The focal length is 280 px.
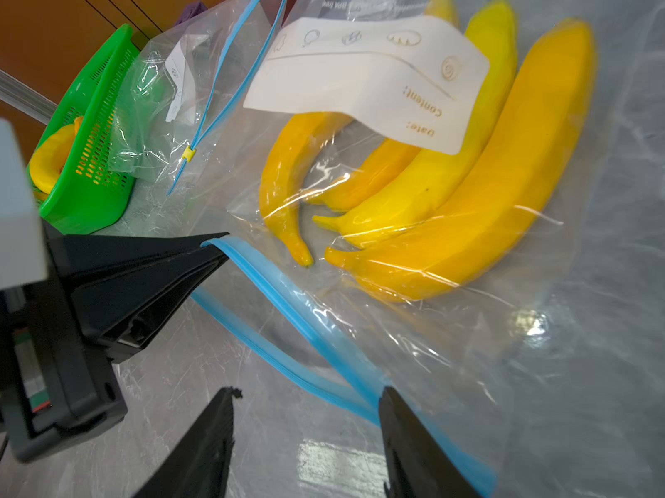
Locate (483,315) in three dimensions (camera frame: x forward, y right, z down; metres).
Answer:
(0.159, 0.080, 0.033)

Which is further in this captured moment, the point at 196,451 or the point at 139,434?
the point at 139,434

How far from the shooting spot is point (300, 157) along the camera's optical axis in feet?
0.78

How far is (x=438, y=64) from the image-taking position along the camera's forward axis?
14.3cm

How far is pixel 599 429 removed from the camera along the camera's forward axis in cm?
12.8

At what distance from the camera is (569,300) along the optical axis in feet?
0.48

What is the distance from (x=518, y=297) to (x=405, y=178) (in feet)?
0.28

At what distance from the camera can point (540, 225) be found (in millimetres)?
160

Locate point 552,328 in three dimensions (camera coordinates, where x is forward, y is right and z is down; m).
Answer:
(0.145, 0.104, 0.036)

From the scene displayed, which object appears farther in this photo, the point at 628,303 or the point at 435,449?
the point at 628,303

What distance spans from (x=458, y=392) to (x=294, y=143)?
0.659 feet

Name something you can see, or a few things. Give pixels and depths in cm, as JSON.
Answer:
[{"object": "zip-top bag", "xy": [456, 344], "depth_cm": 16.0}, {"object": "bananas", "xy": [478, 194], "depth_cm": 15.5}]

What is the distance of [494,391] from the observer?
0.15 metres

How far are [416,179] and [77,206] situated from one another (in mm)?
466

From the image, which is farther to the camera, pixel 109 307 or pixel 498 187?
pixel 498 187

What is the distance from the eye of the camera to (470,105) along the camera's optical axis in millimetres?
152

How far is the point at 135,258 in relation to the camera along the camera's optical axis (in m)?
0.13

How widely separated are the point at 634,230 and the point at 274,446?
227 mm
